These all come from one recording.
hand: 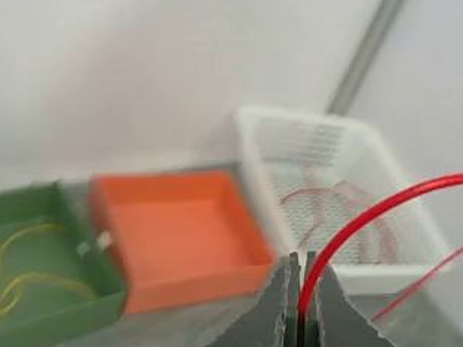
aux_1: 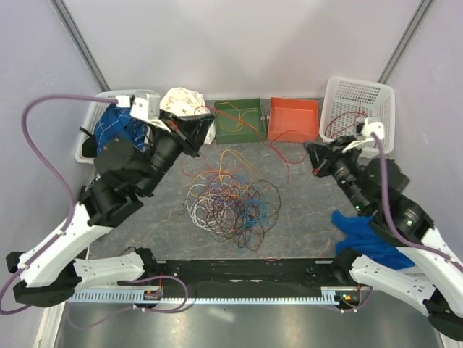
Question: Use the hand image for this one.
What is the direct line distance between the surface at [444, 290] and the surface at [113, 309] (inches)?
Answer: 20.7 inches

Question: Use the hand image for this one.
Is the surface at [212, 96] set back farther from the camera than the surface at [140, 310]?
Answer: Yes

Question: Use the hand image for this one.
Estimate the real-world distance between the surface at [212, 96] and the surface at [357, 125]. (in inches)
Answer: 10.7 inches

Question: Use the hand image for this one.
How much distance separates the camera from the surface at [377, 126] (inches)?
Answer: 39.2 inches

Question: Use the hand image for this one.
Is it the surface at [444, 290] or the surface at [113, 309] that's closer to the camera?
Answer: The surface at [113, 309]

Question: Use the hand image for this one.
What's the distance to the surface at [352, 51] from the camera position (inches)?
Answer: 38.9 inches

